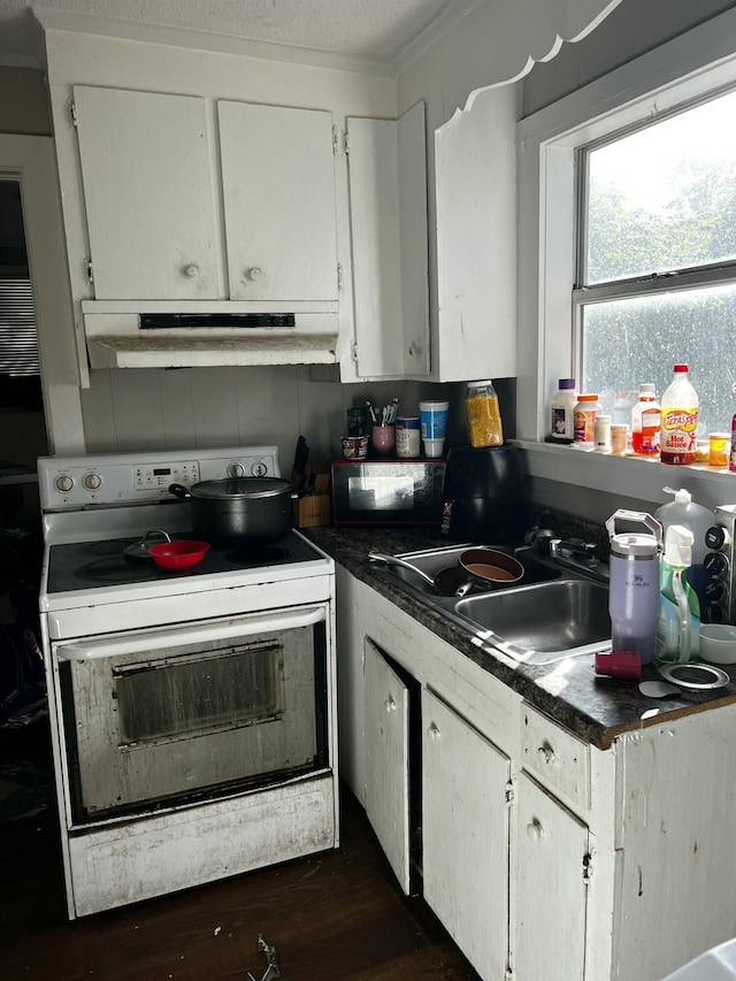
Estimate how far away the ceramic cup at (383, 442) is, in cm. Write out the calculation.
Endpoints: (383, 425), (383, 456)
Real size: about 10.4 cm
Size in the image = 456 - 425 = 31 px
Focal length: about 720 px
Depth = focal length * real size / size in the image = 720 * 10.4 / 31 = 241.5 cm
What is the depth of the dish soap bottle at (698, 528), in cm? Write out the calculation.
Endpoints: (665, 487), (703, 618)
Real size: about 28.0 cm
Size in the image = sqrt((703 - 665)^2 + (618 - 487)^2) = 136 px
Depth = focal length * real size / size in the image = 720 * 28.0 / 136 = 148.2 cm
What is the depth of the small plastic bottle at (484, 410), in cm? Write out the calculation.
Endpoints: (480, 381), (487, 448)
Real size: about 20.4 cm
Size in the image = sqrt((487 - 480)^2 + (448 - 381)^2) = 67 px
Depth = focal length * real size / size in the image = 720 * 20.4 / 67 = 219.2 cm
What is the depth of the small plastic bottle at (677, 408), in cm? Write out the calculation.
Endpoints: (681, 363), (677, 464)
Real size: about 22.7 cm
Size in the image = sqrt((681 - 677)^2 + (464 - 363)^2) = 101 px
Depth = focal length * real size / size in the image = 720 * 22.7 / 101 = 161.8 cm
